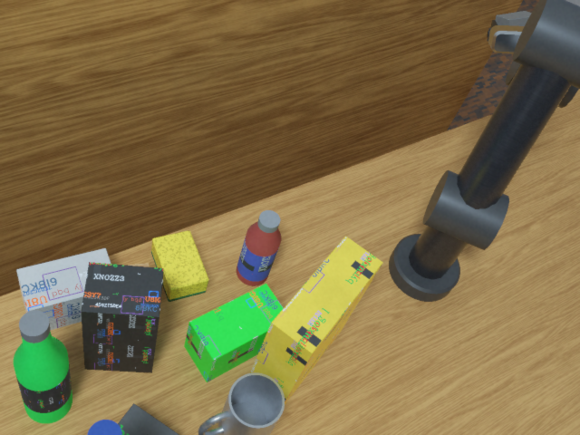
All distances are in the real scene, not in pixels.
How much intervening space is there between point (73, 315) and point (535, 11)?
726 millimetres

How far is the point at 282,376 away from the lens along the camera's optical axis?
0.889 metres

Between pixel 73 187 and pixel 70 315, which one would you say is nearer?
pixel 70 315

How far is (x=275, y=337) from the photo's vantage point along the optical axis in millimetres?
836

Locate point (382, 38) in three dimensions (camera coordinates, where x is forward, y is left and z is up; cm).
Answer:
(162.1, -21.6, 41.6)

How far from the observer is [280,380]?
2.949ft

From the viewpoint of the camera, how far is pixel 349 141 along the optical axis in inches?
76.54

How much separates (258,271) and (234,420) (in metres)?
0.251

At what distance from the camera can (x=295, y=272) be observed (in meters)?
1.111

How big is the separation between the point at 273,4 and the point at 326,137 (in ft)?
1.886

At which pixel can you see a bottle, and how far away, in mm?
(43, 370), 779 mm

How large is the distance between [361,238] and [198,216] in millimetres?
736

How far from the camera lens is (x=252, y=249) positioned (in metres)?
1.004

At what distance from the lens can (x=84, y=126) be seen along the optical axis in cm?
131.2

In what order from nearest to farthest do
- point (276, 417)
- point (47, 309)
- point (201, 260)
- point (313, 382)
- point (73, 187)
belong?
point (276, 417)
point (47, 309)
point (313, 382)
point (201, 260)
point (73, 187)

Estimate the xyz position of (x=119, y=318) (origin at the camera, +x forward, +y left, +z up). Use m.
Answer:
(0.829, 0.203, -0.120)

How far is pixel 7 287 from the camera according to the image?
1.604 meters

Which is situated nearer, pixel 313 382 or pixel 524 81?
pixel 524 81
